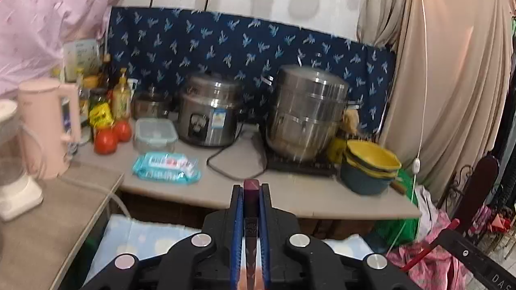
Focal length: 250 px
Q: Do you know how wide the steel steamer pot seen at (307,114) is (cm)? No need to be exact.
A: roughly 27 centimeters
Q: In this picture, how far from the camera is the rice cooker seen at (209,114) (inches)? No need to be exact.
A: The rice cooker seen at (209,114) sits about 35 inches away.
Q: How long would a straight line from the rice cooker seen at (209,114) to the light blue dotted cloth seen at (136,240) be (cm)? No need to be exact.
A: Around 52 centimeters.
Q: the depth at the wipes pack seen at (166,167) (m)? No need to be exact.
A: Its depth is about 0.69 meters.
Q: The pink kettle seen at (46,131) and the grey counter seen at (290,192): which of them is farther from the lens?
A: The grey counter.
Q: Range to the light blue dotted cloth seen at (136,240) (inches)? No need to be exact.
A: 19 inches from the camera.
